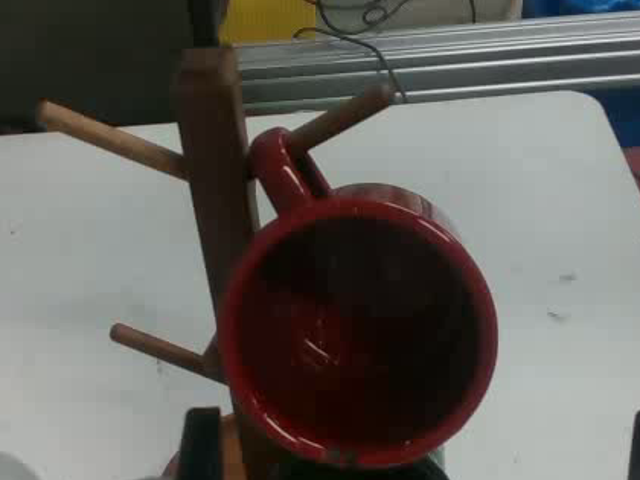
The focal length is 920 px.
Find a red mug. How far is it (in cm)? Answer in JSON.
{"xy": [360, 317], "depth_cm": 40.1}
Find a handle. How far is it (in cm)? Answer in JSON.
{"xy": [291, 180], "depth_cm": 33.5}
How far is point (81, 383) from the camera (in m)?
0.647
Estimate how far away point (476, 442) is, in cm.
57.3
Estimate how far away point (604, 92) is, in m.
1.060
